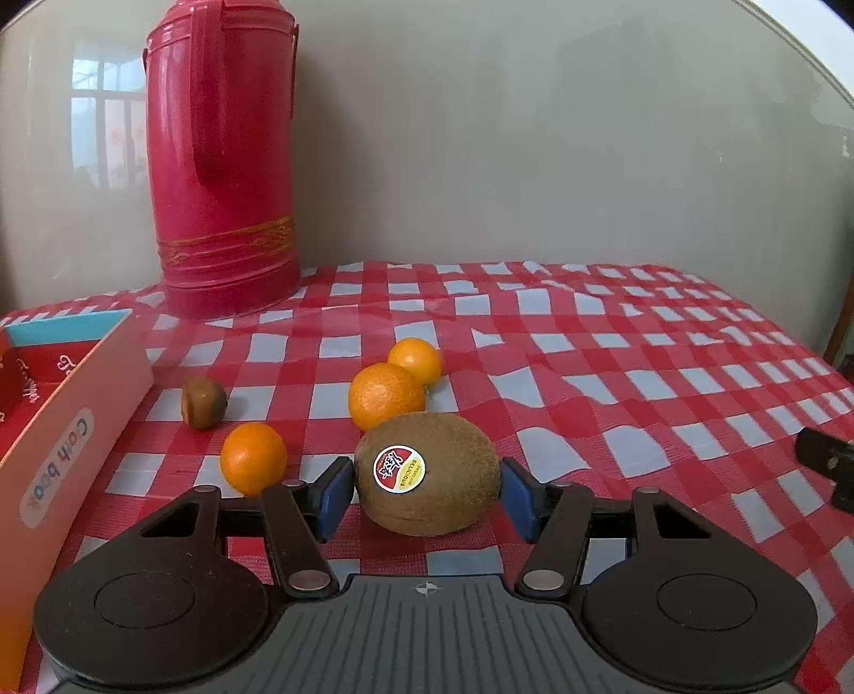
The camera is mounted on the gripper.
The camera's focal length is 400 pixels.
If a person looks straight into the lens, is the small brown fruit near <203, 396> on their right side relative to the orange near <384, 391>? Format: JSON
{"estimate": "yes"}
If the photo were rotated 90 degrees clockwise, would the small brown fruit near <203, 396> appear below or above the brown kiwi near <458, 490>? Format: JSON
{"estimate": "above"}
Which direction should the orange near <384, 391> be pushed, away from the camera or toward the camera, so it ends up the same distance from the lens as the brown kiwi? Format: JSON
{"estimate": "toward the camera"}
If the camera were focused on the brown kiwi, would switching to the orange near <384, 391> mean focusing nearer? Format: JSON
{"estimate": "no"}
